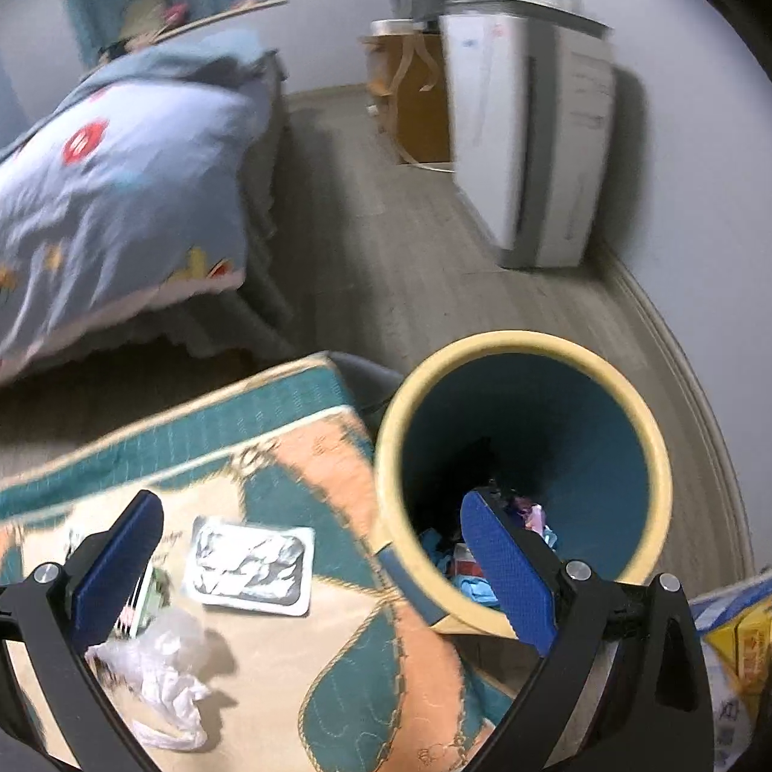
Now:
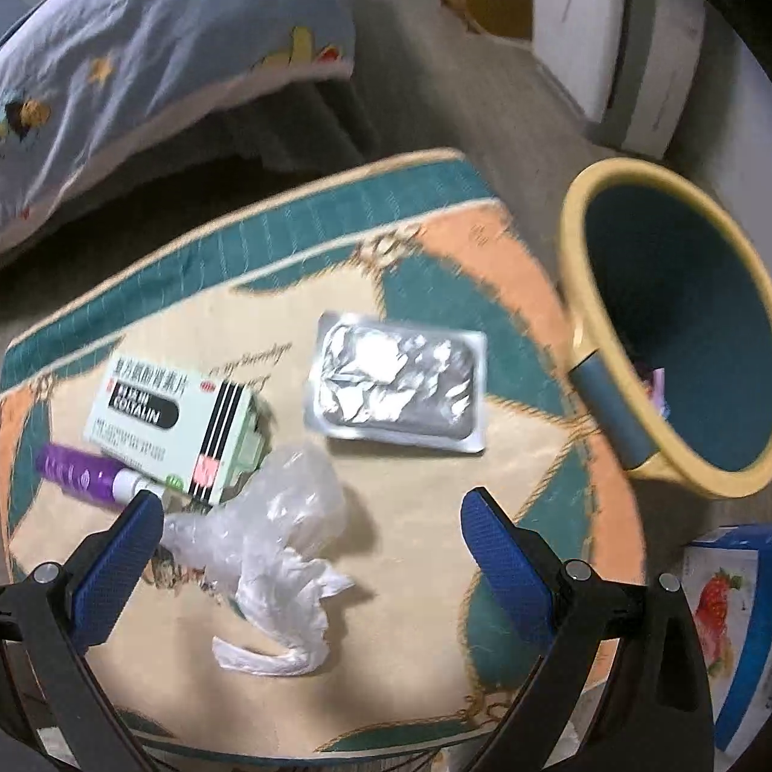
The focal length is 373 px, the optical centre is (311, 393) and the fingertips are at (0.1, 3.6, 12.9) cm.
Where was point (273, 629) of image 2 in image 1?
[168, 717]
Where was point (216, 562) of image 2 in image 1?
[130, 672]
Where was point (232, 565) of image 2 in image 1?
[138, 674]
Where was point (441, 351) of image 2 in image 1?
[274, 546]
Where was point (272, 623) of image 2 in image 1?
[165, 713]
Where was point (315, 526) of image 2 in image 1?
[189, 656]
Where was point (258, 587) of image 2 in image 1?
[153, 689]
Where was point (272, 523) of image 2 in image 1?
[158, 652]
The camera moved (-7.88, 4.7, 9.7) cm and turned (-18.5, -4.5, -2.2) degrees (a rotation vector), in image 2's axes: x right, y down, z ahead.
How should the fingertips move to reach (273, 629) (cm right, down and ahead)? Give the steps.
Same point in image 1: (168, 717)
Lens distortion: too large to triangulate
Estimated depth ≈ 15.7 cm
Right of the camera ≈ -1.9 cm
Down from the camera ≈ 11.6 cm
From the fingertips = (right, down, depth) − fingertips = (-1.9, 11.6, 15.7) − (0.1, 3.6, 12.9) = (-2.0, 8.0, 2.8) cm
Is that point where the fingertips would close? no
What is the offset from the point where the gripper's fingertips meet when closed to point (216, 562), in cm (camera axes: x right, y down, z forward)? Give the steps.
Same point in image 1: (130, 672)
Lens distortion: too large to triangulate
Estimated depth ≈ 16.9 cm
Right of the camera ≈ -4.8 cm
Down from the camera ≈ 8.5 cm
From the fingertips = (right, down, depth) − fingertips = (-4.8, 8.5, 16.9) − (0.1, 3.6, 12.9) = (-4.9, 4.9, 4.0) cm
Is that point where the fingertips would close? no
